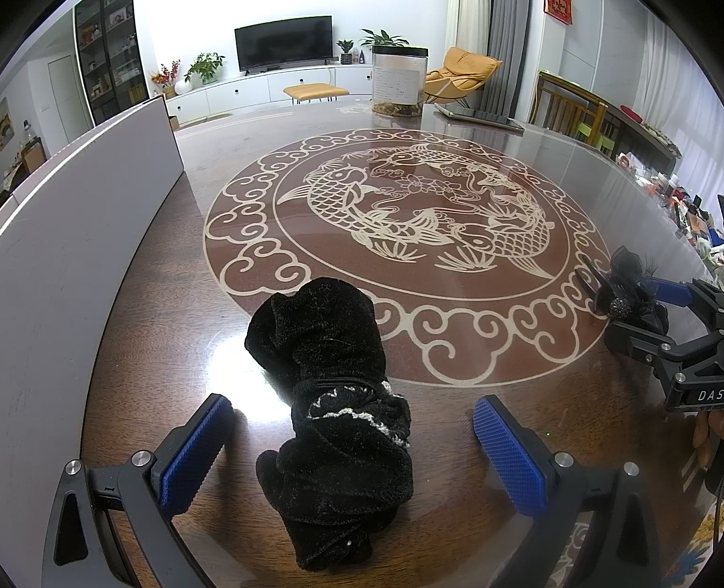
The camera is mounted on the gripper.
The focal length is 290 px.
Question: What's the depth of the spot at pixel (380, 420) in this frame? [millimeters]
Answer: Its depth is about 78 mm.

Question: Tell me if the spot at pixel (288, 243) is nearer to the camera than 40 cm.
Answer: yes

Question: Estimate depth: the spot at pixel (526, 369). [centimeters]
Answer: It's about 12.6 cm away.

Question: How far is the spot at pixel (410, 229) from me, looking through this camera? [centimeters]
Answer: Maybe 19.2 cm.

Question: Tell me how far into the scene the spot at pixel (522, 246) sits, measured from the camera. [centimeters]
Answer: The spot at pixel (522, 246) sits about 18.8 cm away.

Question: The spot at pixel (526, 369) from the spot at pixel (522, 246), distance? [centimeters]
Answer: ~10.3 cm

